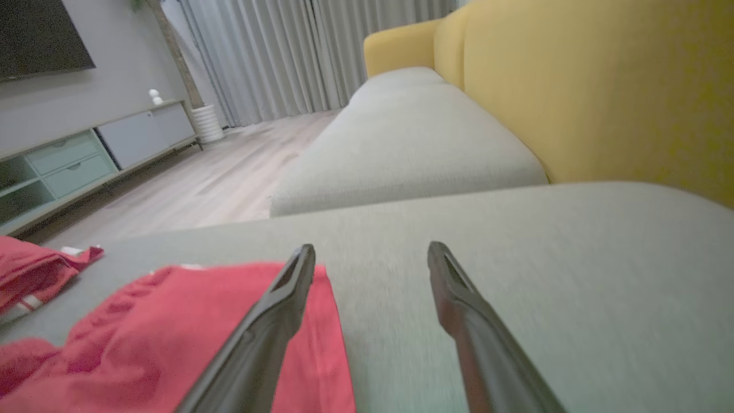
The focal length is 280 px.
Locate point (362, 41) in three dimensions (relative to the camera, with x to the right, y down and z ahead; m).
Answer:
(-0.060, -2.048, 3.038)

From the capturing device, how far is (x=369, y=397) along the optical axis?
0.168 metres

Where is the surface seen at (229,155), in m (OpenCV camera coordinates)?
(-1.188, -0.643, 2.424)

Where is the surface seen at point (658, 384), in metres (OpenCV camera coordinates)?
(0.161, 0.086, 0.148)

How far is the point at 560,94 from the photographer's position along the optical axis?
47.9cm

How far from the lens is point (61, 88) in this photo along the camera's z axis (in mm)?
1875

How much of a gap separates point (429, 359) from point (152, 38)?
12.449ft

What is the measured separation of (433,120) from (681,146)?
19.12 inches

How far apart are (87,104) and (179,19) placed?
5.415ft

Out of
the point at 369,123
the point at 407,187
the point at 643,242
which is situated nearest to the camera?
the point at 643,242

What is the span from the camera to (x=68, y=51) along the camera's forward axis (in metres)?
1.858

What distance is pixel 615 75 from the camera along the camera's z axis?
374 millimetres

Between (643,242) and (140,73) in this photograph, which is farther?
(140,73)

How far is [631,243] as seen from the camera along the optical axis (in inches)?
9.72

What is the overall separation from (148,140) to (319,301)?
2720 mm

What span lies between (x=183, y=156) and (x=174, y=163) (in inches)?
8.76

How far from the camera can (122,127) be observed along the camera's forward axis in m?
1.975

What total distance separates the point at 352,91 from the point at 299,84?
2.139 ft

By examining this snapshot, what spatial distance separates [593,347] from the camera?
0.563 feet

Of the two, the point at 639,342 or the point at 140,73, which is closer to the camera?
the point at 639,342

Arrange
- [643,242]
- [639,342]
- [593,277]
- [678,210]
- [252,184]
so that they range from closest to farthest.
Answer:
[639,342]
[593,277]
[643,242]
[678,210]
[252,184]

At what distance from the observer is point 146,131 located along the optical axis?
2.167 metres

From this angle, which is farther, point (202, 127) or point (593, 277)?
point (202, 127)
